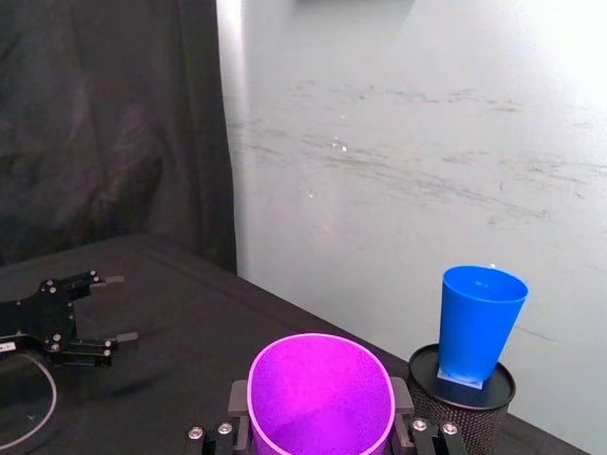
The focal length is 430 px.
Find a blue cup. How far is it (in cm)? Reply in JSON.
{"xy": [471, 309], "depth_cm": 31.5}
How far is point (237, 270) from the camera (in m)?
1.245
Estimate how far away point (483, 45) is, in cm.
59.7
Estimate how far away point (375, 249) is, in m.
0.846
